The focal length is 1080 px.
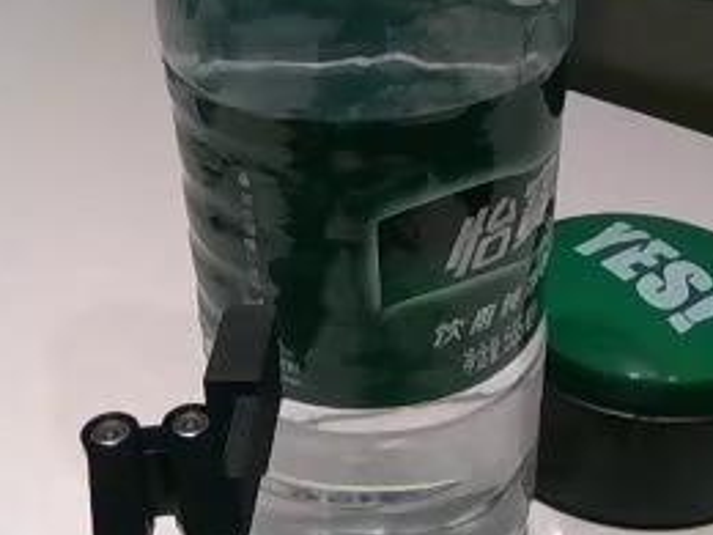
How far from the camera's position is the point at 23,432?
27.5cm

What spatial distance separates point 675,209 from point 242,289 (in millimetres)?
214

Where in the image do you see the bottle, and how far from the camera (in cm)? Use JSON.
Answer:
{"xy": [357, 89], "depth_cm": 14.5}

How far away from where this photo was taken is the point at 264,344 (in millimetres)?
161

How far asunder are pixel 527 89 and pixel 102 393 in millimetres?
169

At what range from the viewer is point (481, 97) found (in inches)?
5.88

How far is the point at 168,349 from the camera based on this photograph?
298 mm

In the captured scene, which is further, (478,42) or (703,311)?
(703,311)

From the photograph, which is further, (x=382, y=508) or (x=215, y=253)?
(x=382, y=508)

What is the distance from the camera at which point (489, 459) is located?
0.644ft

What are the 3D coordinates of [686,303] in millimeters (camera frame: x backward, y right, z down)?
(-242, 75, 8)

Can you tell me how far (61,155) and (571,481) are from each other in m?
0.223

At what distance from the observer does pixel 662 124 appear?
391 mm

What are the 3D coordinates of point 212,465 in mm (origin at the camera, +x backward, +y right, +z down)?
(-145, -19, 26)

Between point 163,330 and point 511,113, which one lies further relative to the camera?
point 163,330

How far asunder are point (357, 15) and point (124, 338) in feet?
0.598

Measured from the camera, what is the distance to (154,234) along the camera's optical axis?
1.121ft

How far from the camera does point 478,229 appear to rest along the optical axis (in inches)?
6.39
